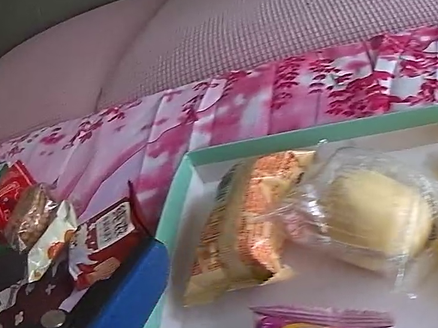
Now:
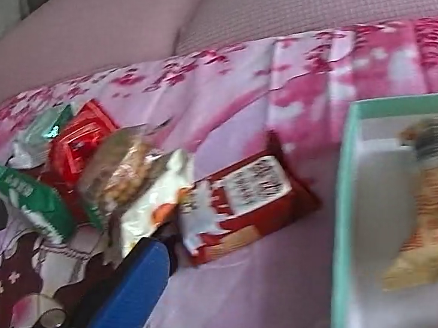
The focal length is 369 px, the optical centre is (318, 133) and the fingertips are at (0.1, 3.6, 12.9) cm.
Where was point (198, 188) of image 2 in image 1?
[80, 229]
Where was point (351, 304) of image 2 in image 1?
[168, 317]
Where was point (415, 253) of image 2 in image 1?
[198, 278]
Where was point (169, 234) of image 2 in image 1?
[59, 265]
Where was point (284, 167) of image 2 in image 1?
[133, 210]
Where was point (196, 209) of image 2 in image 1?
[76, 246]
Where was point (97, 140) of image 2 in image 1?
[17, 196]
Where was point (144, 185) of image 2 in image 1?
[44, 229]
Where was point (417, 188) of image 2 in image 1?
[206, 225]
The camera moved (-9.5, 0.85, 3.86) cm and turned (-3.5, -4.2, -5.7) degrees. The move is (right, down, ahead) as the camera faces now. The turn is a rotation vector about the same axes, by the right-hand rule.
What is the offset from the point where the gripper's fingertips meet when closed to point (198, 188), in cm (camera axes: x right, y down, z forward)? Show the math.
Same point in image 1: (80, 229)
Lens distortion: too large to triangulate
Depth by eye ≈ 20.1 cm
Right of the camera ≈ -6.8 cm
Down from the camera ≈ 3.1 cm
From the fingertips = (right, down, depth) - fingertips = (-6.8, 3.1, 20.1) - (0.1, 3.6, 12.9) = (-6.9, -0.5, 7.2) cm
If I closed now, would that point be between the fingertips? no
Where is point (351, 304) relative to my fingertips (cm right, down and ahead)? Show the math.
Same point in image 1: (168, 317)
Lens distortion: too large to triangulate
Depth by eye ≈ 15.1 cm
Right of the camera ≈ 1.5 cm
Down from the camera ≈ 7.6 cm
From the fingertips = (right, down, depth) - fingertips = (1.5, 7.6, 15.1) - (0.1, 3.6, 12.9) = (1.4, 4.0, 2.2) cm
If I closed now, would that point be between the fingertips? no
